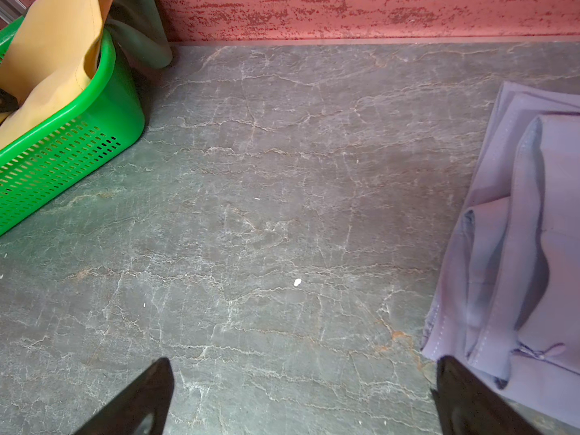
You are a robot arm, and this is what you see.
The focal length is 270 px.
true distance the basket near (42,172) to the point at (309,84) = 0.349 meters
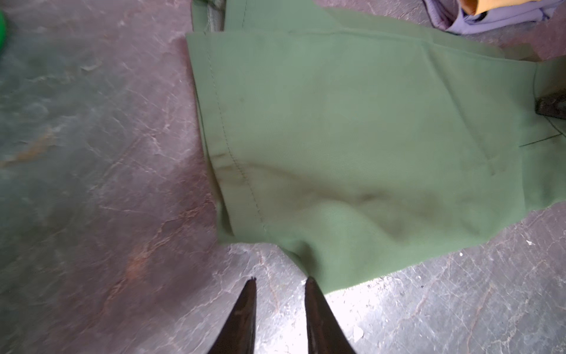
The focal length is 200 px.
true distance the limp dark green skirt near (352,122) to the point at (365,36) = 0.081 meters
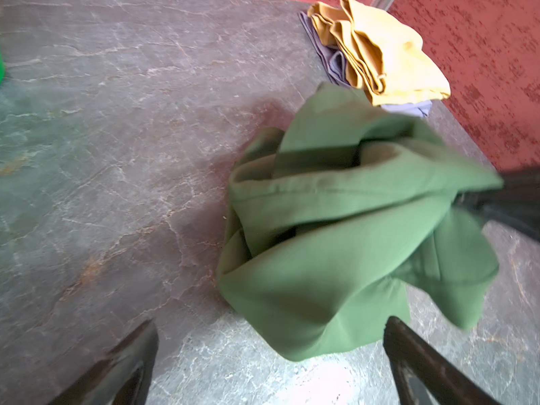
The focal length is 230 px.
true distance the point at (401,374) to the point at (520,61) = 0.713 meters
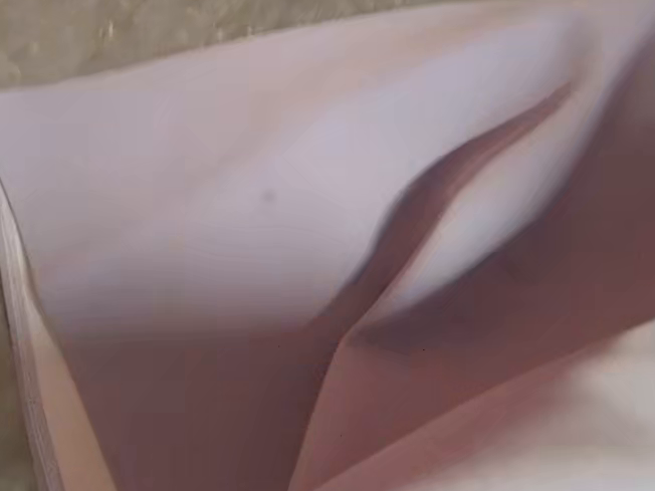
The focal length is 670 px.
true distance the point at (595,61) to the point at (555,132) = 0.058 meters
